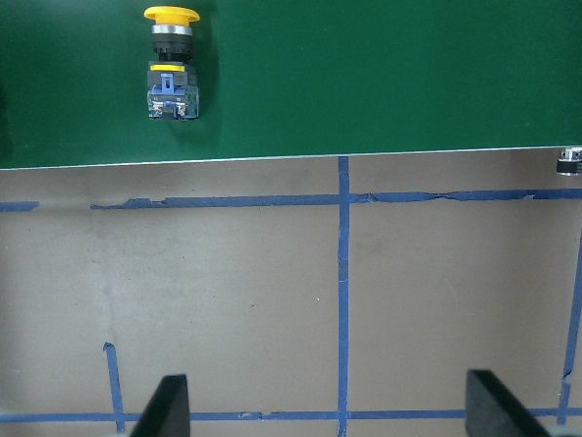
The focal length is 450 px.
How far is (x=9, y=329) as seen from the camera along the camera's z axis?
48.1 cm

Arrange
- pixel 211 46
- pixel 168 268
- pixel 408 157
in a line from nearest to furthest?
pixel 211 46, pixel 408 157, pixel 168 268

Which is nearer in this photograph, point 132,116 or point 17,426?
point 132,116

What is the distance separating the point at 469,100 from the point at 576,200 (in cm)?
18.0

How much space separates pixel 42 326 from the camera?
47.9 cm

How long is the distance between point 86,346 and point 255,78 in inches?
13.21

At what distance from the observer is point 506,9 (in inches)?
13.25

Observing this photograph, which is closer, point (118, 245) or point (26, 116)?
point (26, 116)

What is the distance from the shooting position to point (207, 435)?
50.4 centimetres

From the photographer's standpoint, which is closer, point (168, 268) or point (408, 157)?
point (408, 157)

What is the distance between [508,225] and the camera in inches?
17.45

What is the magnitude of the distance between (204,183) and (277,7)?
0.177 meters

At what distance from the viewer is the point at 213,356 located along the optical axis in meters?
0.482

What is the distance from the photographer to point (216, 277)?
1.517 feet

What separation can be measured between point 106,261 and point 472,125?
0.365m

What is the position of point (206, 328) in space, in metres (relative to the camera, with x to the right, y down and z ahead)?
(-0.088, 0.115, 0.475)

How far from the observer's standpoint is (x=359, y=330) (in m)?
0.472

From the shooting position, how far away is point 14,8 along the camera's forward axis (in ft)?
1.130

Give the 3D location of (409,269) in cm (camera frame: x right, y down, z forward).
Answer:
(11.9, 5.1, 45.6)

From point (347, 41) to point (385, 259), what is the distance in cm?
21.4

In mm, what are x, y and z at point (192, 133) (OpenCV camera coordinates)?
(-78, -68, 360)

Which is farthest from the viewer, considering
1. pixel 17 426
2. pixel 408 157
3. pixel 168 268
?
pixel 17 426

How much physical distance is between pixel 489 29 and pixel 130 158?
0.296 meters
